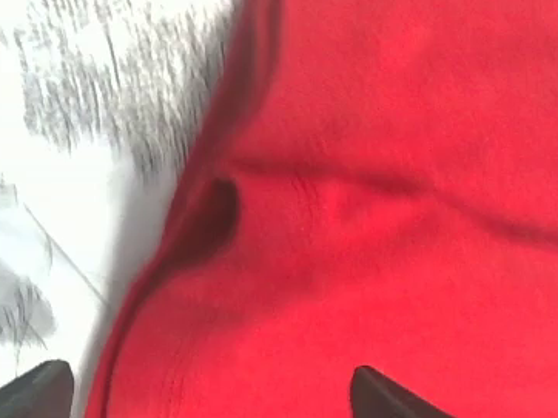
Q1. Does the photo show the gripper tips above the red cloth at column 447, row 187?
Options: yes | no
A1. no

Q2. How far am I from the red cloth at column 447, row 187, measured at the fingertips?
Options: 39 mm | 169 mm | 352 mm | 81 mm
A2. 81 mm

